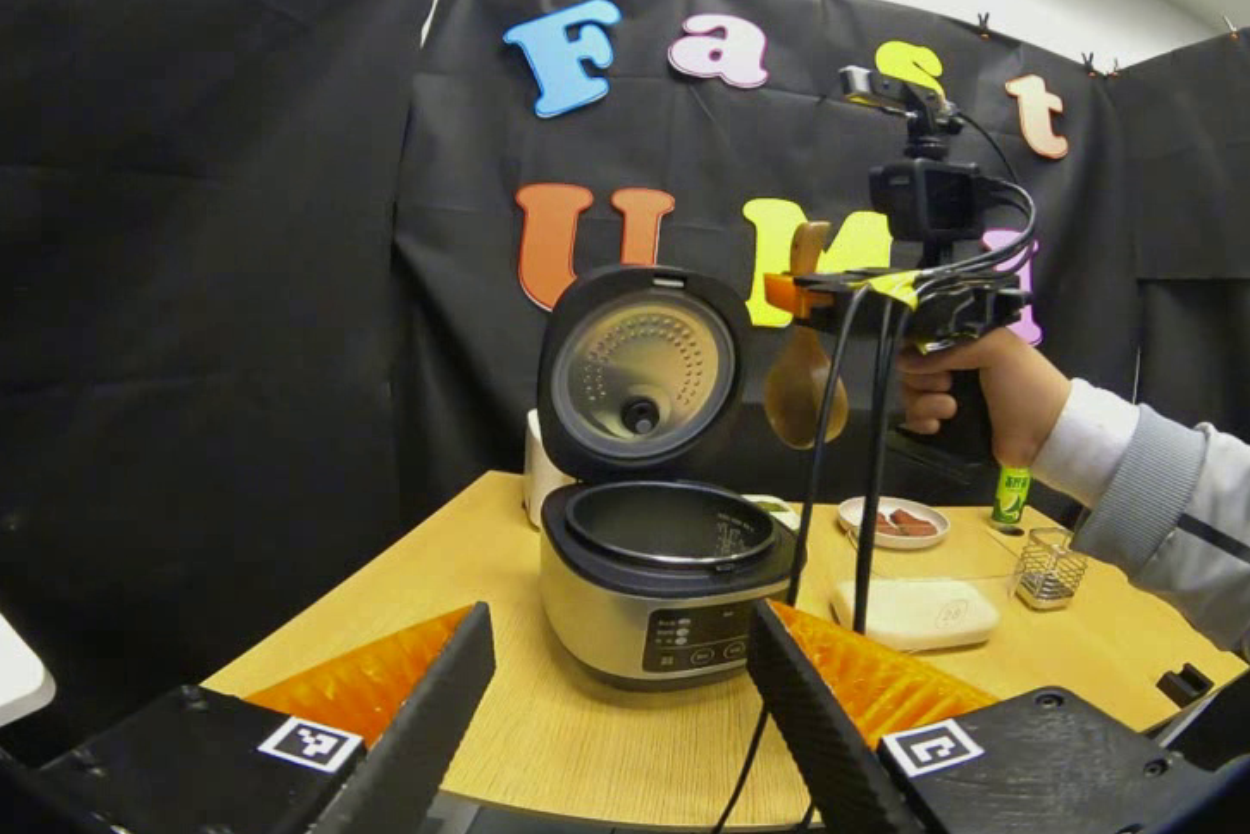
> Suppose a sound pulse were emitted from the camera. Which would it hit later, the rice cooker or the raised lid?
the raised lid
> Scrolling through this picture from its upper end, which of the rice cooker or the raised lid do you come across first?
the raised lid
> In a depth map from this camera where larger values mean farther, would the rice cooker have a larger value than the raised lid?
no
